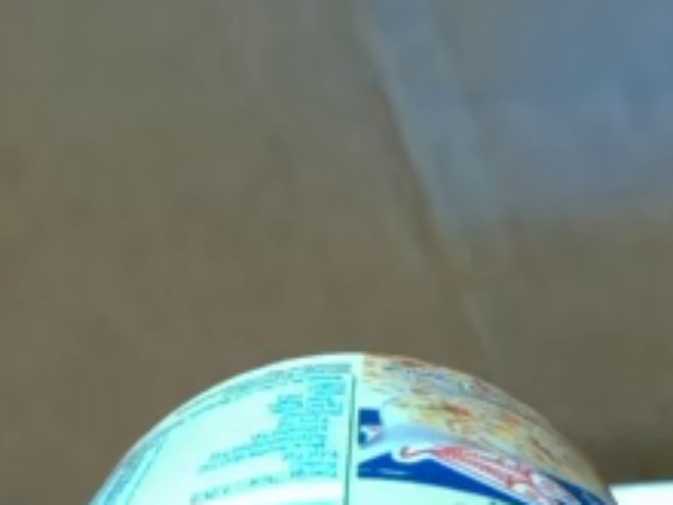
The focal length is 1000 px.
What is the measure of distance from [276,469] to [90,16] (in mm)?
157

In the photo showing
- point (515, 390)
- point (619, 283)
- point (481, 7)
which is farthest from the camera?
point (515, 390)

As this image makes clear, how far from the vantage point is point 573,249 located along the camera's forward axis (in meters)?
0.20

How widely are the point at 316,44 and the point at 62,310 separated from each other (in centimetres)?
12.0

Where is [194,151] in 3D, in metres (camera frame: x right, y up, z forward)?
(-0.031, 0.022, 0.222)

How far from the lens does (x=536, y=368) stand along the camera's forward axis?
0.711 feet

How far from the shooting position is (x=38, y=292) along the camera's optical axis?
0.898 ft

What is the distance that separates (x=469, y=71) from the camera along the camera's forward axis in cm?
18.4

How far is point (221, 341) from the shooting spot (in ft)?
0.83

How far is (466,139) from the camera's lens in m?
0.19

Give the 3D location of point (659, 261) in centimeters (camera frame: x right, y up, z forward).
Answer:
(6.3, -0.2, 19.0)

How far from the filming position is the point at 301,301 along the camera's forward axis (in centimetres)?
23.5

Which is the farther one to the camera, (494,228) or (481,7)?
(494,228)

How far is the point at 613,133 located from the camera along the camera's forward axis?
0.18 metres

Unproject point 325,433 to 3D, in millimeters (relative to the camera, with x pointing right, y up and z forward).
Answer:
(-1, -15, 85)

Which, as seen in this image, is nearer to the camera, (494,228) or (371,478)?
(371,478)

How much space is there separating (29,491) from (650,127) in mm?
248

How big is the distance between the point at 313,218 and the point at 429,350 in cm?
4.1

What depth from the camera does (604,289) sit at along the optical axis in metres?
0.20

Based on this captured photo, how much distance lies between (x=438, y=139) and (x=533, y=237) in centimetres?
2.8

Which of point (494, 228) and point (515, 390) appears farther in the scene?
point (515, 390)

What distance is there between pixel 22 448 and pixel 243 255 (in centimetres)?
13.4

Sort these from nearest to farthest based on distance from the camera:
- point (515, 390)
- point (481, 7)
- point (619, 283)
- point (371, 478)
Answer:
point (371, 478)
point (481, 7)
point (619, 283)
point (515, 390)
